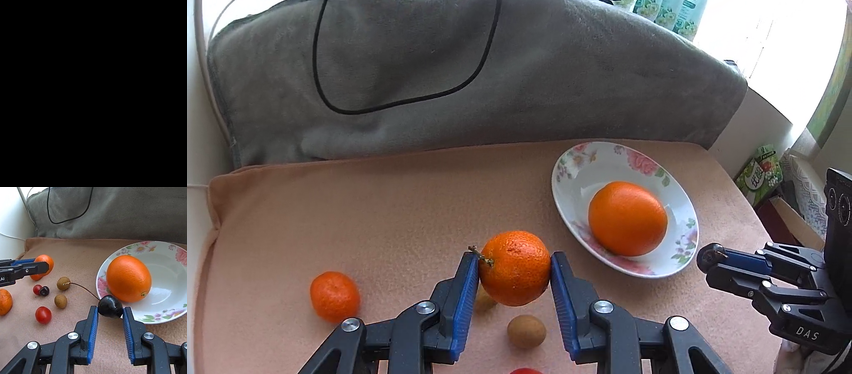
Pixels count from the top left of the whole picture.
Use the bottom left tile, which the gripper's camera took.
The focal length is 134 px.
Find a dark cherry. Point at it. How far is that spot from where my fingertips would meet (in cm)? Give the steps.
Where the fingertips would meet: at (109, 313), depth ≈ 12.9 cm
Dark cherry: at (110, 306), depth ≈ 11.5 cm
Ahead = object depth - fingertip depth = 11.5 - 12.9 = -1.4 cm
Right of the fingertips ≈ 0.0 cm
Down from the fingertips ≈ -1.1 cm
Distance = sqrt(ahead^2 + right^2 + down^2) = sqrt((-1.4)^2 + 0.0^2 + (-1.1)^2) = 1.8 cm
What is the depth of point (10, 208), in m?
0.363
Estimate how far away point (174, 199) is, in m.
0.194
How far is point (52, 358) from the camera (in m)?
0.055
